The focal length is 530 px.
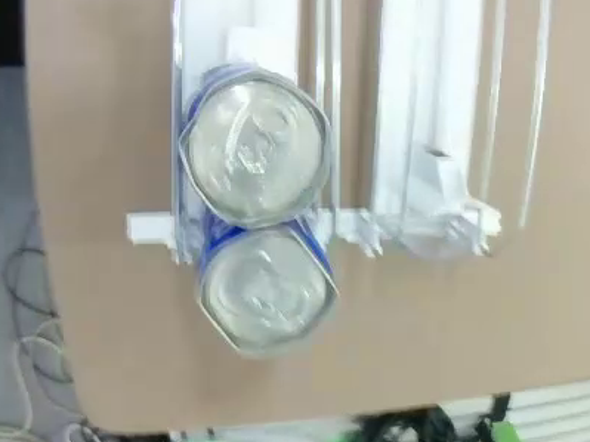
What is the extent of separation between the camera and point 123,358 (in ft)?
1.155

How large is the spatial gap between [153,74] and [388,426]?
435mm

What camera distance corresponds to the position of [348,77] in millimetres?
319

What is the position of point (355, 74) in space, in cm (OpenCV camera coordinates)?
(3.6, -9.1, 32.0)

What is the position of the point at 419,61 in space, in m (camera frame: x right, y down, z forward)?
(0.076, -0.101, 0.319)

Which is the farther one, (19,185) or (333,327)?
(19,185)

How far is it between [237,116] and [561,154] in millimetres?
280

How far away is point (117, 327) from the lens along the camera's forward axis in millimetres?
345

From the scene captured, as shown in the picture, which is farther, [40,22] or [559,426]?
[559,426]

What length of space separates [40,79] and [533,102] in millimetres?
320

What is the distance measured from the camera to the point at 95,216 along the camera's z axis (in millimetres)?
322

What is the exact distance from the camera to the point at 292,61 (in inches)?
12.09

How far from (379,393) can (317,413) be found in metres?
0.051

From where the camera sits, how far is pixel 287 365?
1.226 feet

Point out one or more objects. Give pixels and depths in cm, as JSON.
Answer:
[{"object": "dispenser rails", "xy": [431, 67], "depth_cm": 32.1}]

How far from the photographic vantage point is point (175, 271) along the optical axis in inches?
13.42

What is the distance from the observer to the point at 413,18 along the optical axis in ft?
1.019
